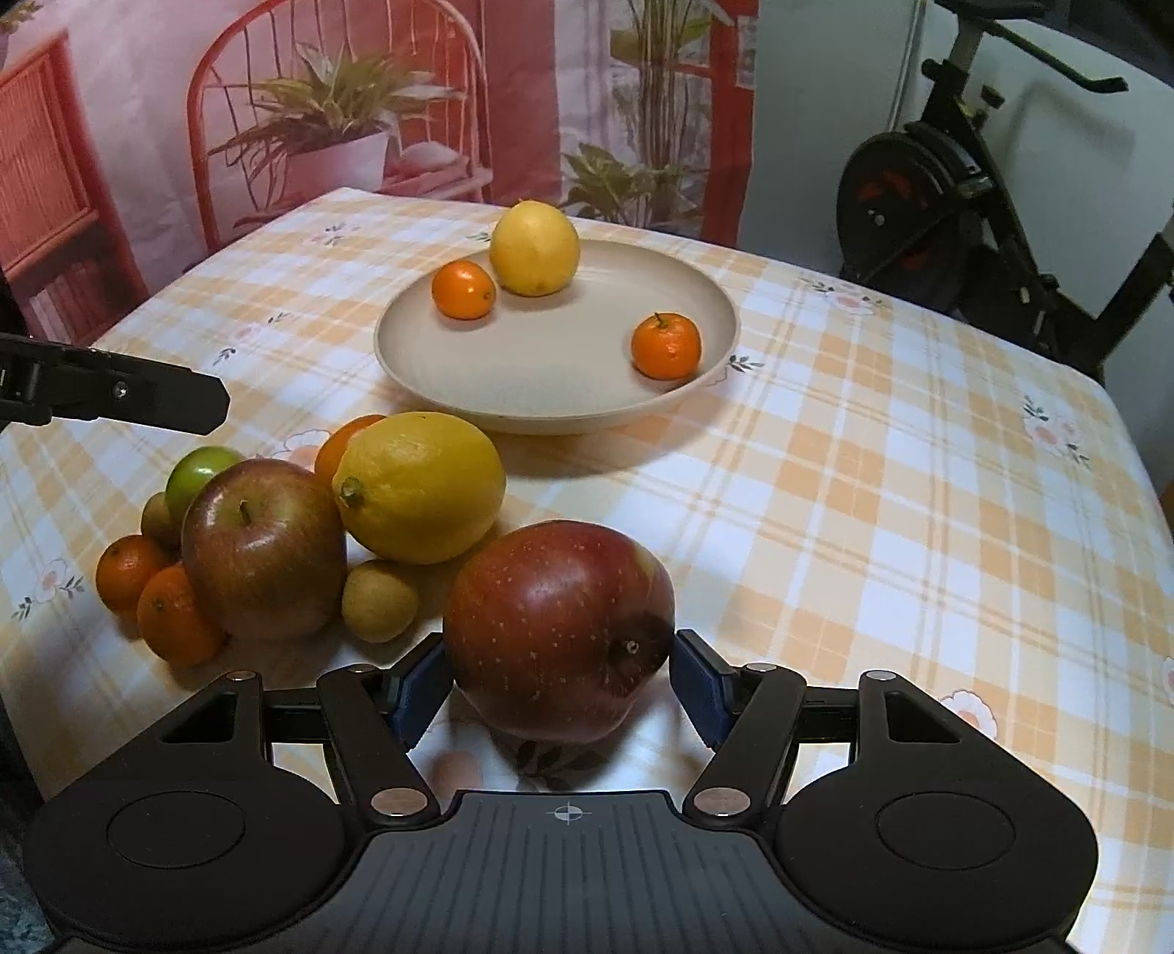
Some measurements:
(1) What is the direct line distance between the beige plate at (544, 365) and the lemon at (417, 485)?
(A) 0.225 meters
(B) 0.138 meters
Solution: (B)
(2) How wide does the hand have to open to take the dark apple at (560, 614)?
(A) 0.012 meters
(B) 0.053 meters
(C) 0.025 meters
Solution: (B)
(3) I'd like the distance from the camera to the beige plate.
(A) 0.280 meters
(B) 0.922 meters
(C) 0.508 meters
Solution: (A)
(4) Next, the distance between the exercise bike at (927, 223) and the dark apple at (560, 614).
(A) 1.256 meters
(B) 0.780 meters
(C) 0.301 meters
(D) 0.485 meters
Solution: (A)
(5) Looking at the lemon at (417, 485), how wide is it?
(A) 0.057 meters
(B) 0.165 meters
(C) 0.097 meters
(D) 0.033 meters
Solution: (A)
